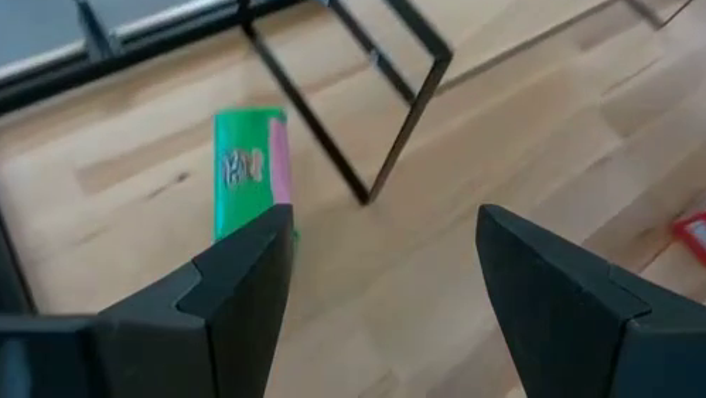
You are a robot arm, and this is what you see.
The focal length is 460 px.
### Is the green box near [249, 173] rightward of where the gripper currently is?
No.

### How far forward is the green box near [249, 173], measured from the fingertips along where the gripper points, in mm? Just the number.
104

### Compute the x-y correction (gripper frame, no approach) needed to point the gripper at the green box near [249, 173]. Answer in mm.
58 left / 31 down

